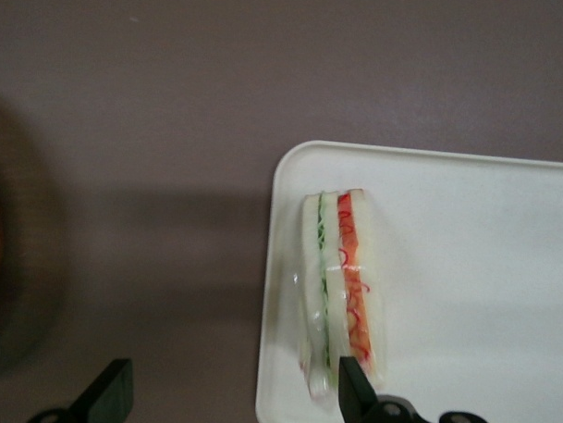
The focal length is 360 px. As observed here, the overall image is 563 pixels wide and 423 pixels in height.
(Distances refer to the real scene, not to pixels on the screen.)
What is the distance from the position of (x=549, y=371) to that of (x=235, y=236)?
0.959ft

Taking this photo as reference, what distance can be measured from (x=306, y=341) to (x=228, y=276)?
0.389 feet

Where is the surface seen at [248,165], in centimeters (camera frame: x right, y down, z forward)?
(-2.8, -3.8, 30.0)

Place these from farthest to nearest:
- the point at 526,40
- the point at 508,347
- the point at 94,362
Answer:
the point at 94,362, the point at 508,347, the point at 526,40

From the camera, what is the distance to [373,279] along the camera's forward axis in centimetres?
21.3

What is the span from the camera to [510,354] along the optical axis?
0.980ft

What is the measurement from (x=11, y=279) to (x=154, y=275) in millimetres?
135

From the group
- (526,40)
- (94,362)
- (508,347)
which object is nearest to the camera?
(526,40)

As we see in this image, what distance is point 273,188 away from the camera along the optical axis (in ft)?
0.986

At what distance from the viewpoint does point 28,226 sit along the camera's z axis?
321mm

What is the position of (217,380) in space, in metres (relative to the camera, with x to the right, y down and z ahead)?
(-0.059, 0.156, 0.327)

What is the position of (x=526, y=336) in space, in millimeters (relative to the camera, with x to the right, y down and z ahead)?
(207, 106, 296)

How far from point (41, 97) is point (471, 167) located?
36.1 centimetres

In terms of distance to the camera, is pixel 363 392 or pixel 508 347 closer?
pixel 363 392

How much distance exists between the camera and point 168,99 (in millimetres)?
299

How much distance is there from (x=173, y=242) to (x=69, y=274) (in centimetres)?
10.3

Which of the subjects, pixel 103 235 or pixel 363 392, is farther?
pixel 103 235

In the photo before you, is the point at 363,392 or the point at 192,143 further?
the point at 192,143

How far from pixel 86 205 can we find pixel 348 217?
22.9 cm

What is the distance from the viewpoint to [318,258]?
221mm

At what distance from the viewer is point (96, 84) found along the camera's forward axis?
0.992 feet

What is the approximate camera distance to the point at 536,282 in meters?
0.289

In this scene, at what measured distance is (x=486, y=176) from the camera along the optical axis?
0.927 feet
